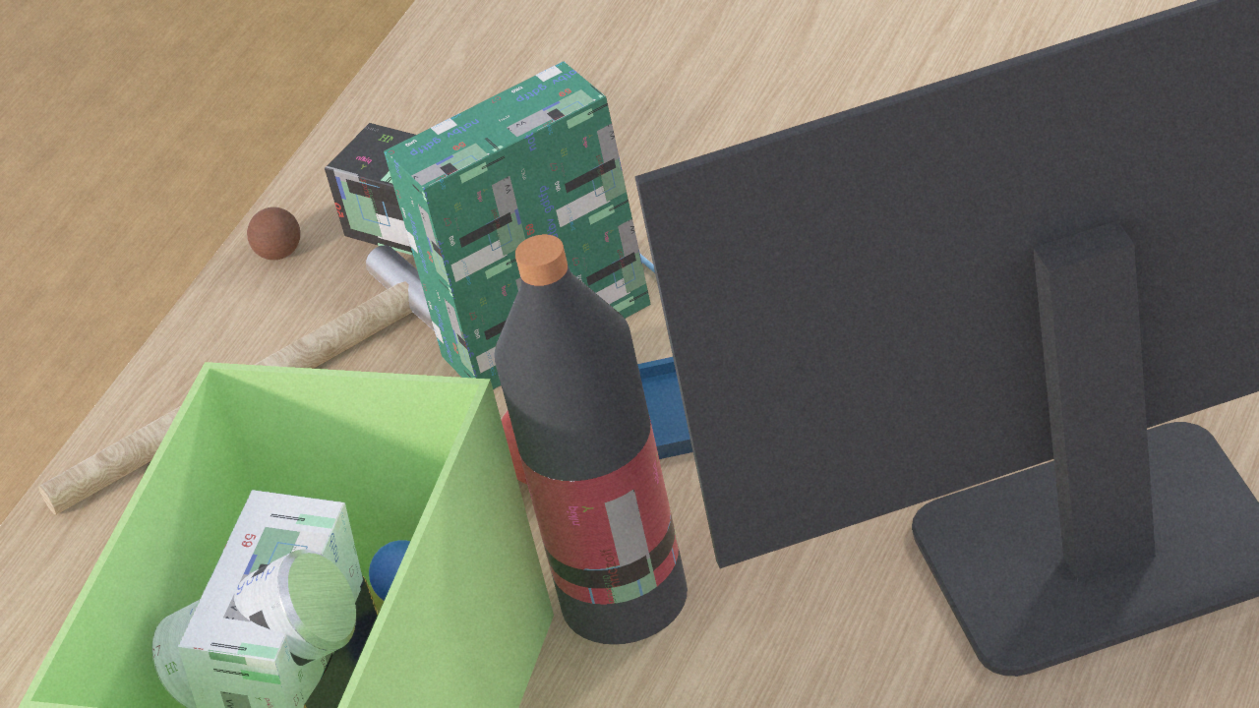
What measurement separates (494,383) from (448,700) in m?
0.414

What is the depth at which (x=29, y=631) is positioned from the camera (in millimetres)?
2038

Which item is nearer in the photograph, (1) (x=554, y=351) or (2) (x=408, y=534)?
(1) (x=554, y=351)

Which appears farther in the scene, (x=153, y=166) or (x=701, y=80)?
(x=153, y=166)

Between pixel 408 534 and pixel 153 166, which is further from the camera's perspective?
pixel 153 166

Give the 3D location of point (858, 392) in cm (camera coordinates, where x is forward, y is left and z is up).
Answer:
(176.9, -14.1, -2.4)

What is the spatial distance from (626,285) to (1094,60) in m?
0.587

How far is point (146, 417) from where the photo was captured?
2.193 meters

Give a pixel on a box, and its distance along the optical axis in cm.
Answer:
(246, 648), 172.7 cm

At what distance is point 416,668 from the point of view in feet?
5.662

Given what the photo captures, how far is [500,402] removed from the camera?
213.7cm

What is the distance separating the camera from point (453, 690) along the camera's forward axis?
178.8cm

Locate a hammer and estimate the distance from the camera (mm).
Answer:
(294, 354), 2182 mm

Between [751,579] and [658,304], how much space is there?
309 millimetres

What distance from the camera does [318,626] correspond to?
174.0 centimetres

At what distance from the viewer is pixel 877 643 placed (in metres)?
1.893

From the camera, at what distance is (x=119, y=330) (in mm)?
3628

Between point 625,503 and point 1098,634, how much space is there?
318mm

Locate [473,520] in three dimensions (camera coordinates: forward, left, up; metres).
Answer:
(1.805, 0.098, -0.105)
